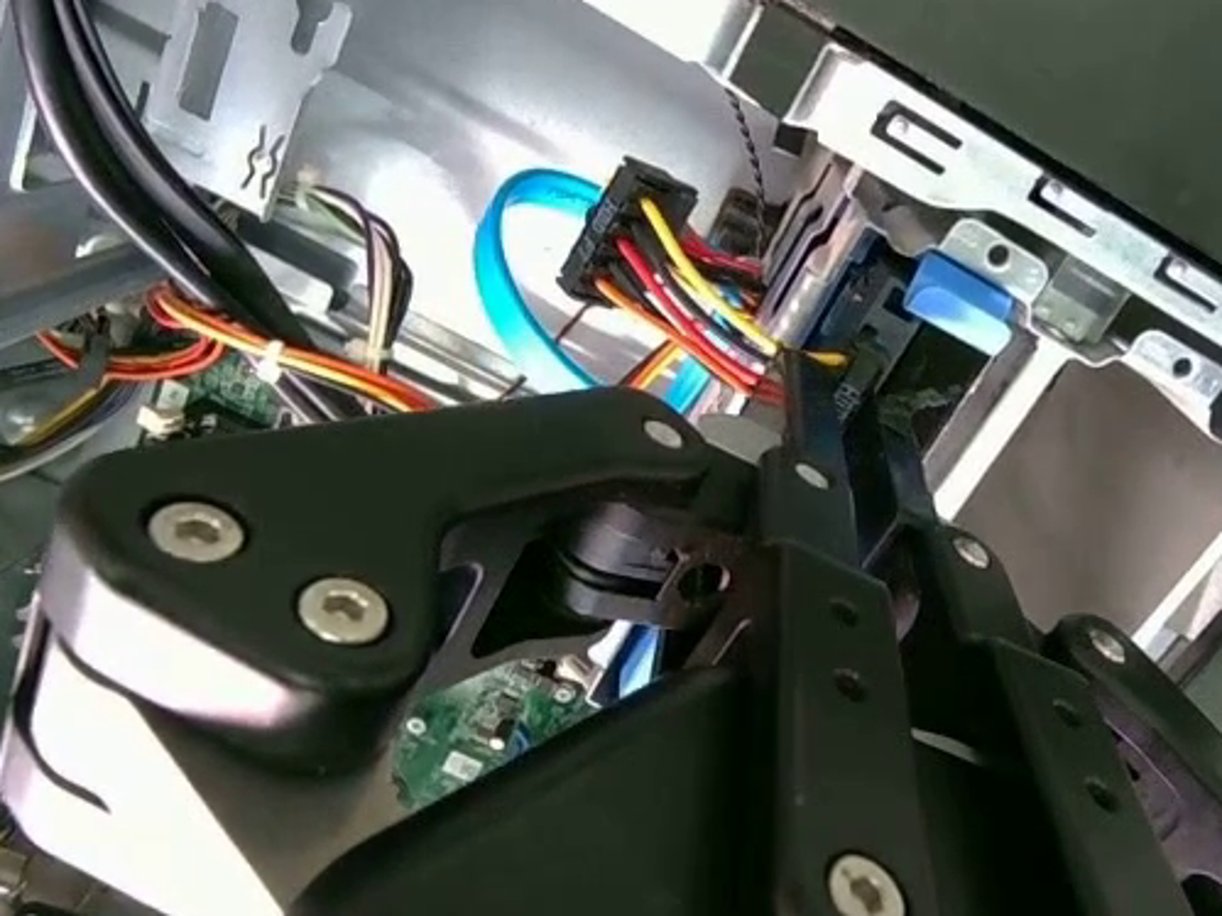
Roughly how long would you say the blue rail is? In centimeters, please.
1.8 cm.
